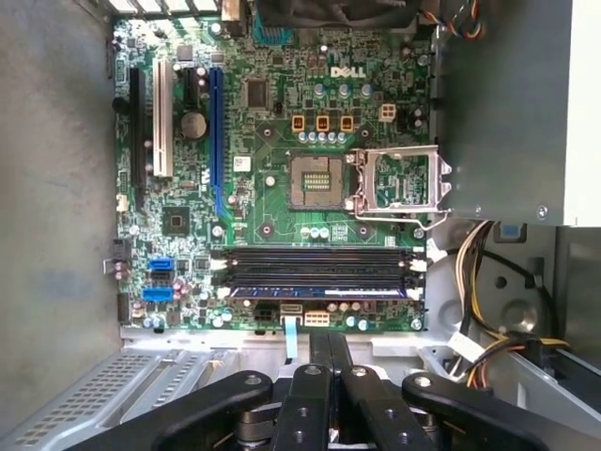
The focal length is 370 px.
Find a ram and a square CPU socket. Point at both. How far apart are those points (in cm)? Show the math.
Ram: pixel (320, 290), depth ~ 27.8 cm
Square CPU socket: pixel (314, 181), depth ~ 28.9 cm
Offset across the image ~ 8.3 cm
Depth offset = 28.9 - 27.8 = 1.1 cm
Straight-line distance = sqrt(offset across the image**2 + depth offset**2) = sqrt(8.3**2 + 1.1**2) = 8.4 cm
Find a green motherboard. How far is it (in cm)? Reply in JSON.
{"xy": [272, 187], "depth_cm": 29.1}
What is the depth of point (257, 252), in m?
0.29
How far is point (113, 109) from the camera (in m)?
0.29
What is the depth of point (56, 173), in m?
0.23
